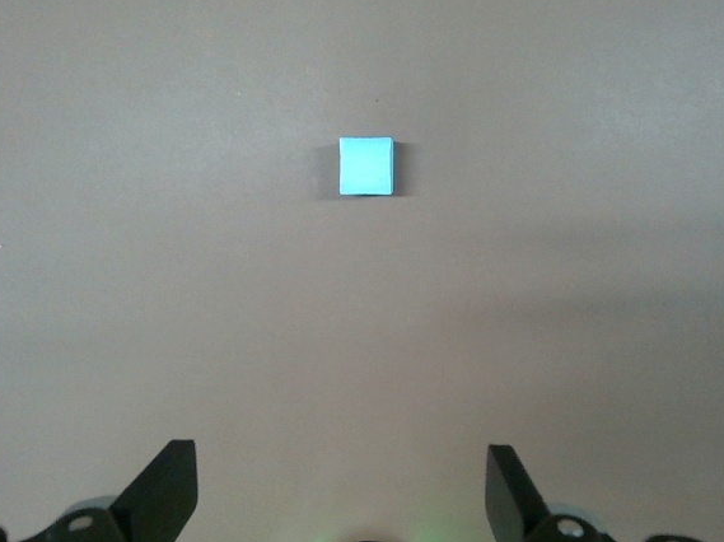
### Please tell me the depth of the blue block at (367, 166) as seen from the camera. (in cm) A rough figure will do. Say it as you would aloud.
fifty-five centimetres

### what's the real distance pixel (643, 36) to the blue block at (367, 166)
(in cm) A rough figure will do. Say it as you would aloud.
thirty-four centimetres

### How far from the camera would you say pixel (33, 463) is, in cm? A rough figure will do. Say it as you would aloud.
seventy-three centimetres

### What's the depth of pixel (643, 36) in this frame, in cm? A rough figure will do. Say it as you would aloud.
fifty-five centimetres

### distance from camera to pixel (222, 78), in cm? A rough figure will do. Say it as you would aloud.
sixty centimetres

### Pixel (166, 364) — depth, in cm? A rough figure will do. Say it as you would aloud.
sixty-eight centimetres

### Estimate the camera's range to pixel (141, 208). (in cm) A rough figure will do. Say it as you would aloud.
sixty-four centimetres

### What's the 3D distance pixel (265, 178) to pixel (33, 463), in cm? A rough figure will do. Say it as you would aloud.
fifty-five centimetres

